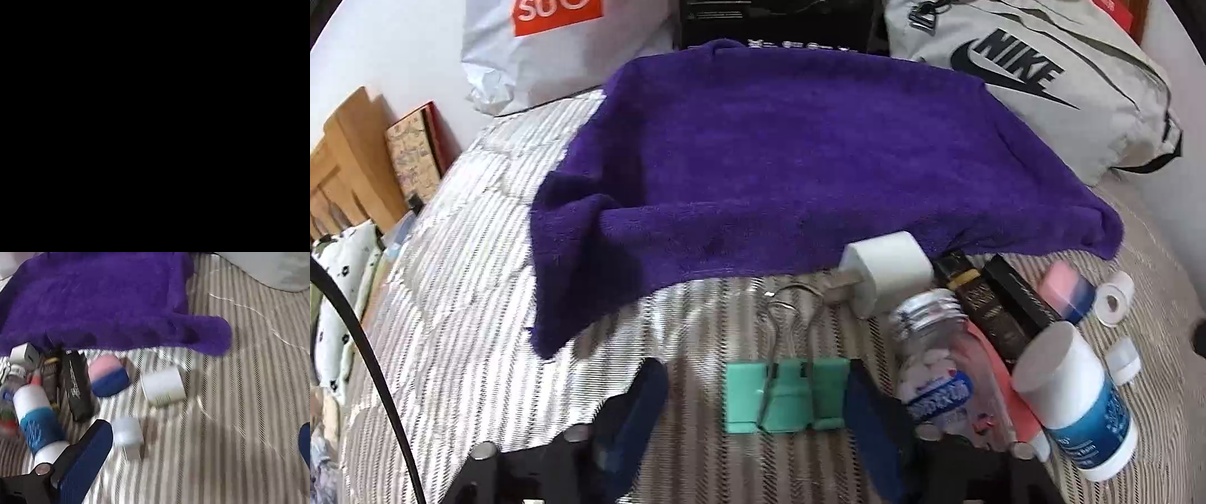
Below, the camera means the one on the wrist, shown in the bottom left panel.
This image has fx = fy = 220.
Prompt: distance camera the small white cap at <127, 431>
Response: roughly 166 millimeters

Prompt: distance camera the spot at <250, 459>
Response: roughly 154 millimeters

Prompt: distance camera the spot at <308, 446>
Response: roughly 85 millimeters

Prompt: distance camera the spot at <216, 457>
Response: roughly 161 millimeters

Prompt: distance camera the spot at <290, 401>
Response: roughly 167 millimeters

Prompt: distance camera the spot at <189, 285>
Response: roughly 267 millimeters

